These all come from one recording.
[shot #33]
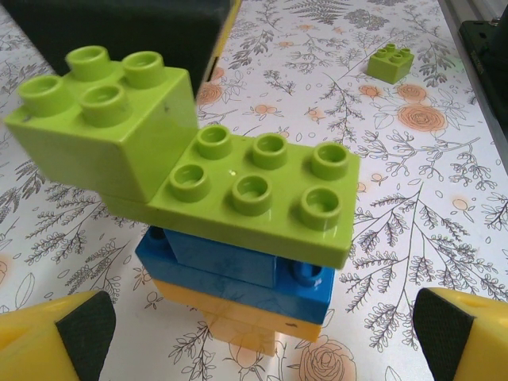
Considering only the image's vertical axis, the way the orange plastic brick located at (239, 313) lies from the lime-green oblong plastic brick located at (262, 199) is down.
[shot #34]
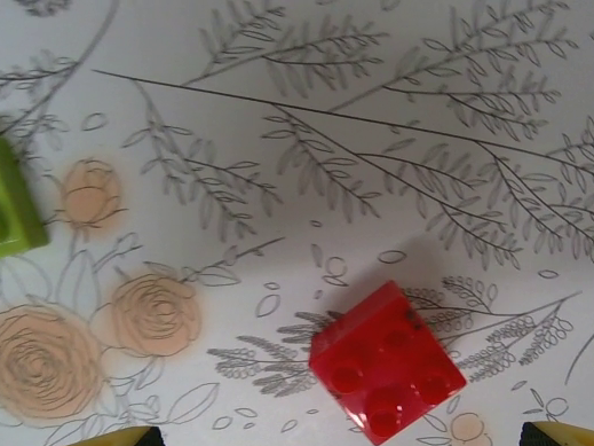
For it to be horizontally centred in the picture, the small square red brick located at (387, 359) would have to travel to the left.
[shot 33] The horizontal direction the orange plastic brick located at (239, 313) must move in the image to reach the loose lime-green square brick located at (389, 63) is right.
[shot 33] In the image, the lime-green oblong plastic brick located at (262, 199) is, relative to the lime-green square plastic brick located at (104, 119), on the right.
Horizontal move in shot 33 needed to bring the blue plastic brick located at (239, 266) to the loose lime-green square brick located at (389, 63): right.
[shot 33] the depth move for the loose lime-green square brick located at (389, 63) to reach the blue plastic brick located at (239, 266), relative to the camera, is closer
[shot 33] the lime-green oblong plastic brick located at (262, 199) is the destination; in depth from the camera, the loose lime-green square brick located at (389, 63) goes closer
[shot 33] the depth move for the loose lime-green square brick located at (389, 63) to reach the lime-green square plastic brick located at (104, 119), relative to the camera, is closer
